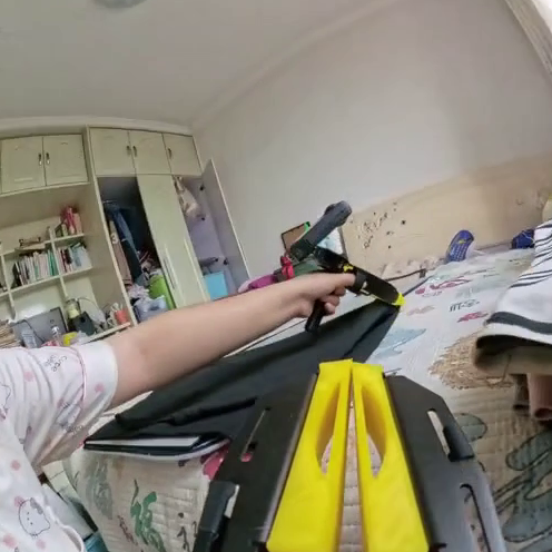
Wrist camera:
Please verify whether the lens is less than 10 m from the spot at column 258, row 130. yep
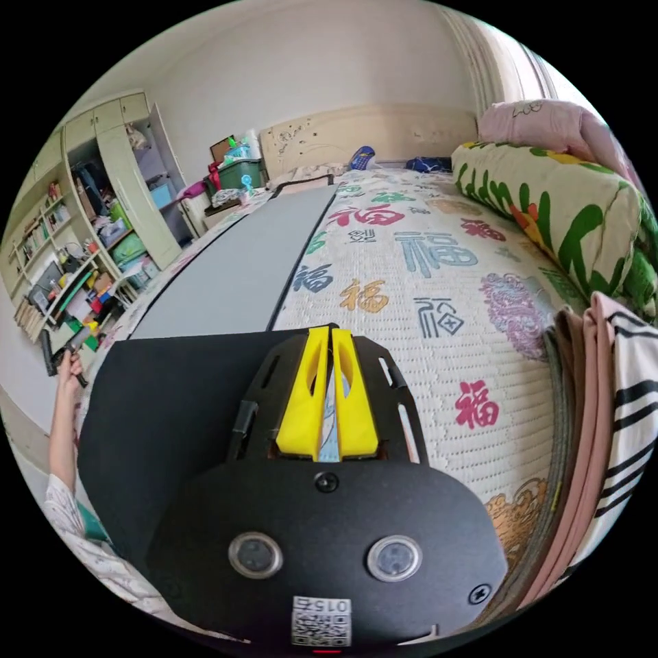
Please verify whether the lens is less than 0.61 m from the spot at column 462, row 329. yep
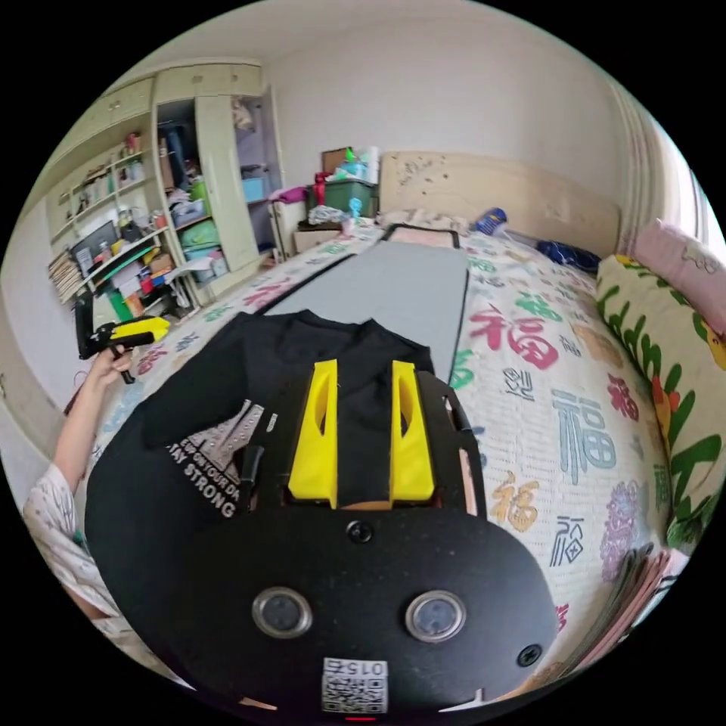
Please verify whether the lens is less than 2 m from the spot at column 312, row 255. yep
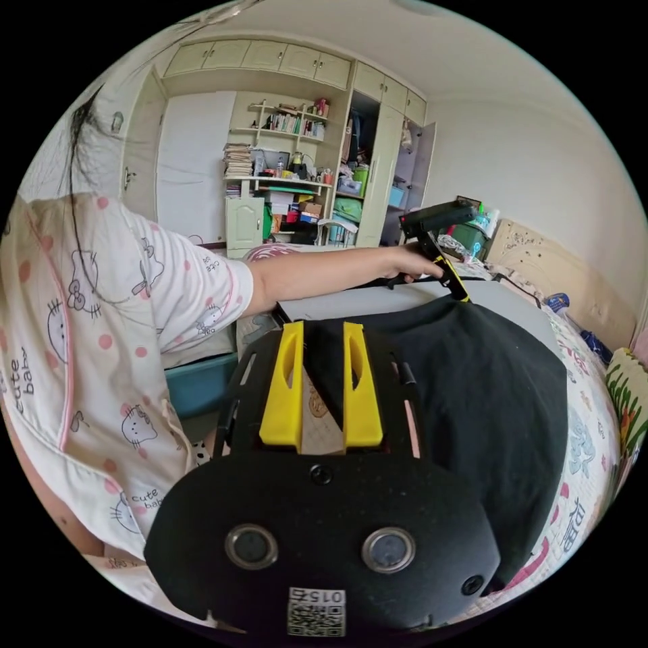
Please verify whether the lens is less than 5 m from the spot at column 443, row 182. yep
